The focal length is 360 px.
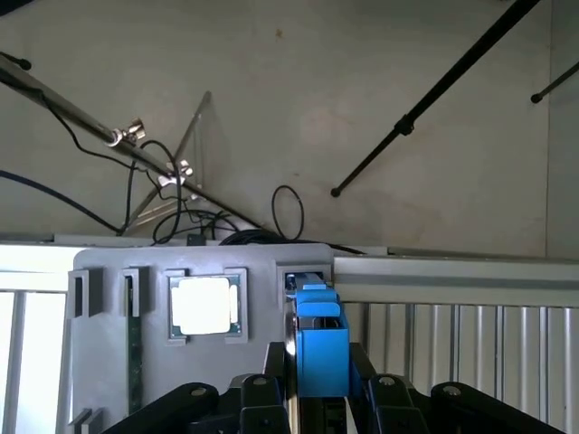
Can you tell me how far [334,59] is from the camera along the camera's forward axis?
1.21 m

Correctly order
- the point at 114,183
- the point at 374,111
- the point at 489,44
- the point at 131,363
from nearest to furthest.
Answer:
the point at 131,363 → the point at 489,44 → the point at 114,183 → the point at 374,111

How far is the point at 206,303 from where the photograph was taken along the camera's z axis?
0.27 metres

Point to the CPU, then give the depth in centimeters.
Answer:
(205,306), 27.2 centimeters

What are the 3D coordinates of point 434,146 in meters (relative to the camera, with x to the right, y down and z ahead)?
(0.496, -0.256, 1.206)

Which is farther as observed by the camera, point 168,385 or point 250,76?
point 250,76

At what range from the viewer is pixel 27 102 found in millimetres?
1134

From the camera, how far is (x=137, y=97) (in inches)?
45.31

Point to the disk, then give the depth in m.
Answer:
(321,316), 0.133 m

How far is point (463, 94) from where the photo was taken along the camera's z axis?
1.23 m

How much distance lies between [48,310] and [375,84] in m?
1.18

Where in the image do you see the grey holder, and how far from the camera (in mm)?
(262, 307), 285 mm

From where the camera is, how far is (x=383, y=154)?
119.2 centimetres

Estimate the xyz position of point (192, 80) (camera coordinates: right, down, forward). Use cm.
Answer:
(-31.8, -46.2, 116.6)

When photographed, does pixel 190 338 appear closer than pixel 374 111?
Yes

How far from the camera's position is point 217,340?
0.925 feet

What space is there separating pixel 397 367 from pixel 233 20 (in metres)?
1.23

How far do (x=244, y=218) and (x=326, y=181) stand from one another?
1.005 ft

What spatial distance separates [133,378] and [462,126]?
1.27 m

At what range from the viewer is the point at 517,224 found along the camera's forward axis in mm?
1205
